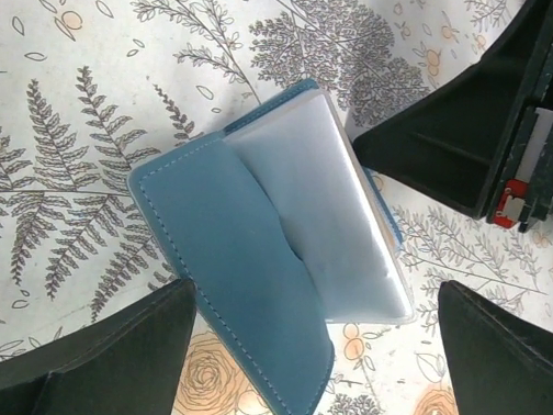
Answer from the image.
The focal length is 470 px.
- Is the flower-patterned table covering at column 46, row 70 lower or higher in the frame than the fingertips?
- The flower-patterned table covering at column 46, row 70 is higher in the frame.
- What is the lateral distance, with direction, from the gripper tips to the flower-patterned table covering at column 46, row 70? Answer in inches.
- 4.2in left, roughly.
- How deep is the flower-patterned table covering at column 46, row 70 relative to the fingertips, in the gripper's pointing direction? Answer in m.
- Something like 0.084m.
